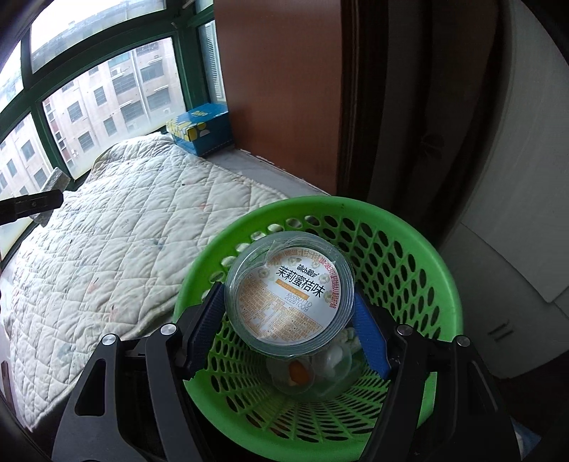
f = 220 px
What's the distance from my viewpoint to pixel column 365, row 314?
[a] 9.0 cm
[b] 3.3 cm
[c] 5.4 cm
[a]
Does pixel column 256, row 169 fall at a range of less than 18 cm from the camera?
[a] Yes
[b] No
[b]
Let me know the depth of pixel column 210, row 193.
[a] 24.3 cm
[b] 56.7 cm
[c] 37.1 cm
[c]
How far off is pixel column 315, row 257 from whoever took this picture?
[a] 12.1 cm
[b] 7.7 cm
[a]
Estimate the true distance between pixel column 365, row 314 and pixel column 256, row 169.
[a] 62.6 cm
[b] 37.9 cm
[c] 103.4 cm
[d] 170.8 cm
[b]
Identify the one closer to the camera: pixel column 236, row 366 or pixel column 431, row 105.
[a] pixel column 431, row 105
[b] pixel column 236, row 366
[b]
